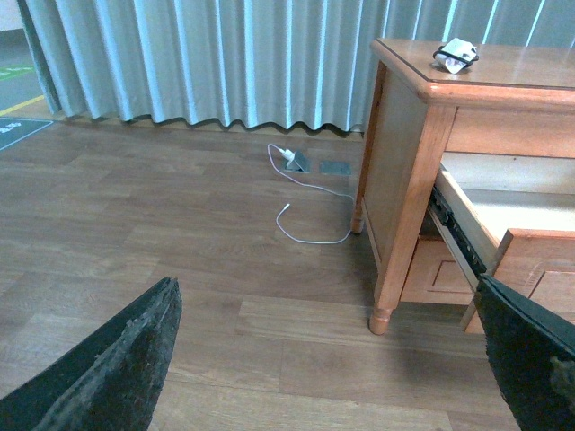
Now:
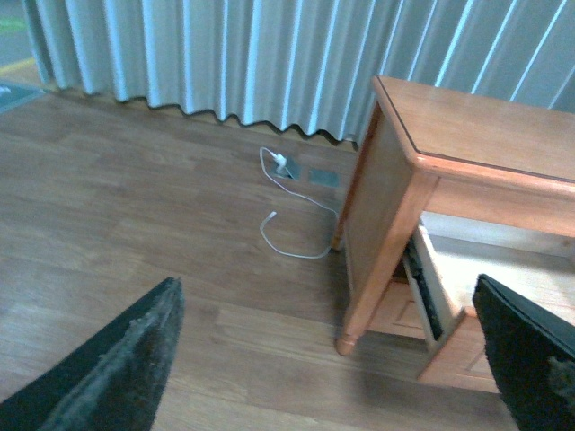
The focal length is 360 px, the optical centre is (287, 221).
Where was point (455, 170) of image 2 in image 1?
[474, 94]
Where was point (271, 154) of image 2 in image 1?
[279, 150]
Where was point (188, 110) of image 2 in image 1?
[192, 121]
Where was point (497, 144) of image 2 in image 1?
[516, 71]
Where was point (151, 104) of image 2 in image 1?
[156, 120]
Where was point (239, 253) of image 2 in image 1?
[256, 246]
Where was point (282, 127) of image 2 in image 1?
[287, 126]
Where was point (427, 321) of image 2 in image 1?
[466, 265]
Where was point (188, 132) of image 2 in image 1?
[194, 141]
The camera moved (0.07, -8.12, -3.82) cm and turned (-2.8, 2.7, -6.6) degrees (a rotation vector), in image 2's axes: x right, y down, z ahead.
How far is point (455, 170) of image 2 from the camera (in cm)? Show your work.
Same point in image 1: (474, 94)
Lens distortion: small
Corrected for the turn = (474, 94) rotated by (2.8, -2.7, 6.6) degrees = (470, 99)
Parallax in y = 99 - 170 = -71 px
Pixels from centre = 99 - 221 = -122 px
Depth = (focal length * move down - pixels from centre * move ahead) / parallax = (360 * (-8.12) - (-122) * (-3.82)) / (-71) = (-2923.2 - 466.04) / (-71) = -3389.24 / (-71) = 47.7 cm
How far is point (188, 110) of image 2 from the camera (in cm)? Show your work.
Same point in image 1: (192, 121)
Lens distortion: small
Corrected for the turn = (192, 121) rotated by (2.8, -2.7, 6.6) degrees = (186, 89)
Parallax in y = 89 - 110 = -21 px
Pixels from centre = 89 - 221 = -132 px
Depth = (focal length * move down - pixels from centre * move ahead) / parallax = (360 * (-8.12) - (-132) * (-3.82)) / (-21) = (-2923.2 - 504.24) / (-21) = -3427.44 / (-21) = 163.2 cm
